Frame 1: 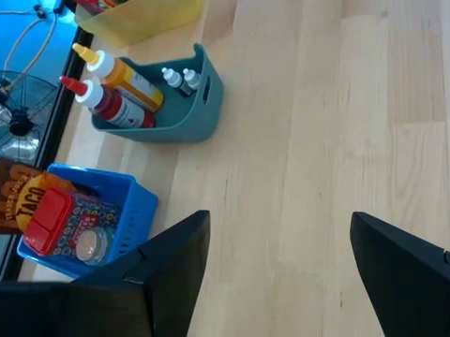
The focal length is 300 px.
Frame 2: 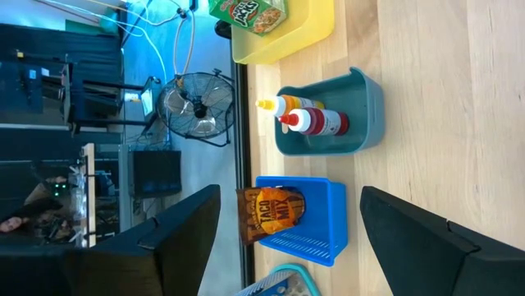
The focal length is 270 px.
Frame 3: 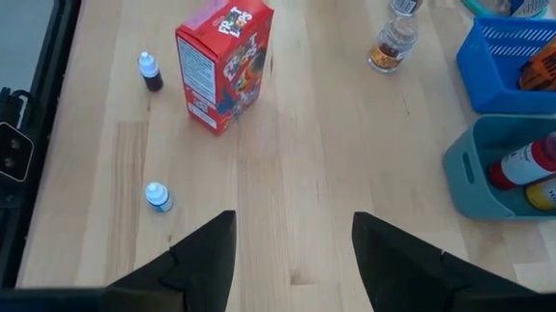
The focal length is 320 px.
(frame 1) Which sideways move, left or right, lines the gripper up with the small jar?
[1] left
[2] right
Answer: 1
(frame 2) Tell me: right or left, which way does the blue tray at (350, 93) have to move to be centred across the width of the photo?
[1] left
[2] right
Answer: 1
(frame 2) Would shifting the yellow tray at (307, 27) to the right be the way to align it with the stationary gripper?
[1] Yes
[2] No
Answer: 2
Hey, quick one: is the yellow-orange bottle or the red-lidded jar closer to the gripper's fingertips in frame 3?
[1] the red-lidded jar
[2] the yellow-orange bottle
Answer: 1
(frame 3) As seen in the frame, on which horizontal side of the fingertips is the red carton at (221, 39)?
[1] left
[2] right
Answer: 1
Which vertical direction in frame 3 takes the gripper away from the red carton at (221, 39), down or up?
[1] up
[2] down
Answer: 2
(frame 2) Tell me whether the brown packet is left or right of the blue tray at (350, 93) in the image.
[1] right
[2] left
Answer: 2
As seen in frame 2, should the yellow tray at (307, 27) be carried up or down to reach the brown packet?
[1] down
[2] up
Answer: 1
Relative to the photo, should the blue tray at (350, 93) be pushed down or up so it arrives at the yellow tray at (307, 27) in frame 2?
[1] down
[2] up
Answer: 2
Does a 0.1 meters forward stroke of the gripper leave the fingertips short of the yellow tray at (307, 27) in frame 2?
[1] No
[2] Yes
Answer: 2
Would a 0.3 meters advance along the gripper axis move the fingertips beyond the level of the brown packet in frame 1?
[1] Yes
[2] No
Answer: 1
